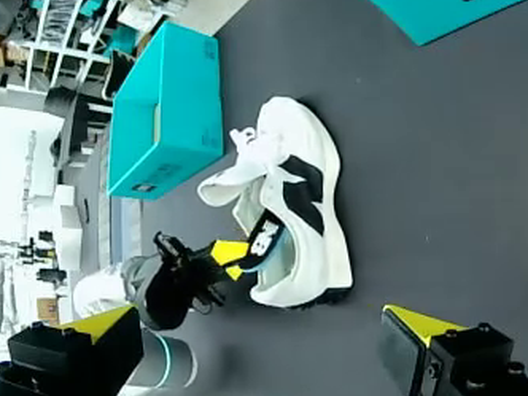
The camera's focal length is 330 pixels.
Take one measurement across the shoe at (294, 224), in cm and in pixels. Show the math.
True size ≈ 25.5 cm
Edge pixels: (246, 129), (333, 299)
Apparent size = √((333 - 246)² + (299 - 129)²) = 191 px
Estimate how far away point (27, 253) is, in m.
1.434
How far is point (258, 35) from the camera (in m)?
0.600
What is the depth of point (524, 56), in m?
0.245
